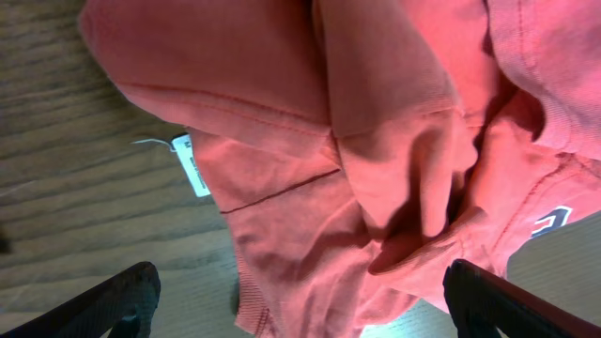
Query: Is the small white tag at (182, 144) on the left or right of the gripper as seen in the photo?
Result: Left.
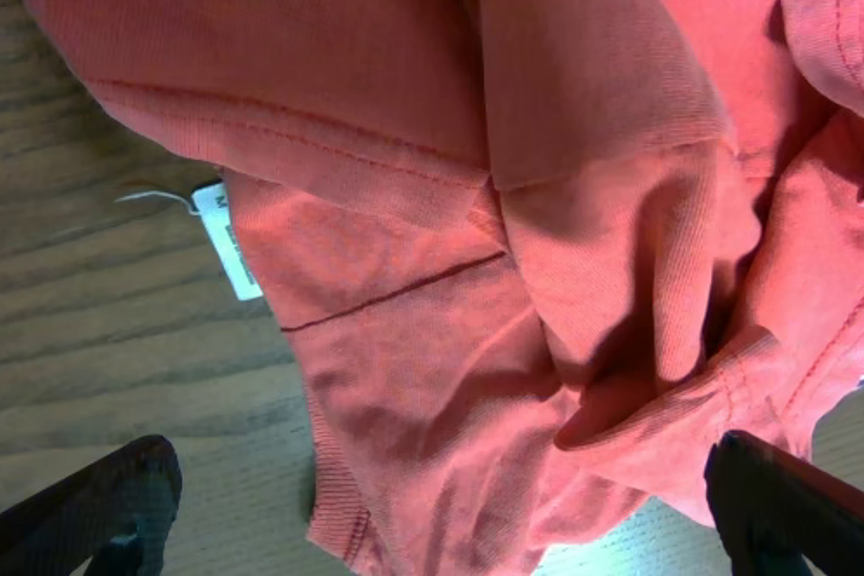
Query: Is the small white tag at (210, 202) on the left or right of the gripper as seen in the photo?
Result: Left.
